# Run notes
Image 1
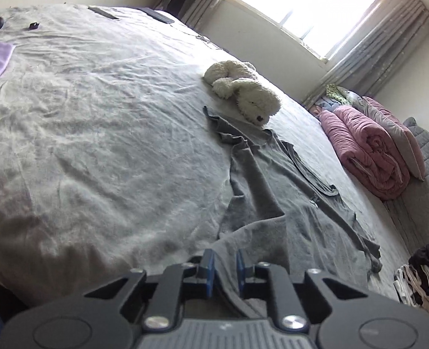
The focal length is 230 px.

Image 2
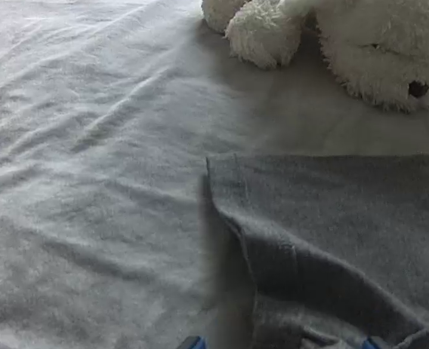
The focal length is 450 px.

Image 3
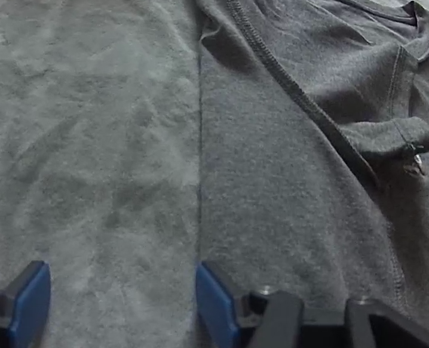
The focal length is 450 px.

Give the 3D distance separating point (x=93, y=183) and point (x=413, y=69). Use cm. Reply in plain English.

The straight-line distance between point (x=93, y=183) and point (x=413, y=69) is 27.8 centimeters.

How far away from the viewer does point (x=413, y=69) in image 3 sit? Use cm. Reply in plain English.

Measured from the camera, point (x=413, y=69) in image 3 is 33.5 centimeters away.

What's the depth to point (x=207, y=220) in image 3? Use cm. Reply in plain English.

The distance between the lens and point (x=207, y=220) in image 3 is 19.3 centimeters.

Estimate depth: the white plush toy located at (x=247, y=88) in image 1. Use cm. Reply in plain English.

The distance from the camera to the white plush toy located at (x=247, y=88) in image 1 is 64.0 centimeters.

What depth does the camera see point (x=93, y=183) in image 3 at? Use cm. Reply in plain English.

The distance from the camera to point (x=93, y=183) in image 3 is 18.6 centimeters.

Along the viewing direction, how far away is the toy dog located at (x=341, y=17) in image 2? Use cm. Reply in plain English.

Measured from the camera, the toy dog located at (x=341, y=17) in image 2 is 33.7 centimeters away.

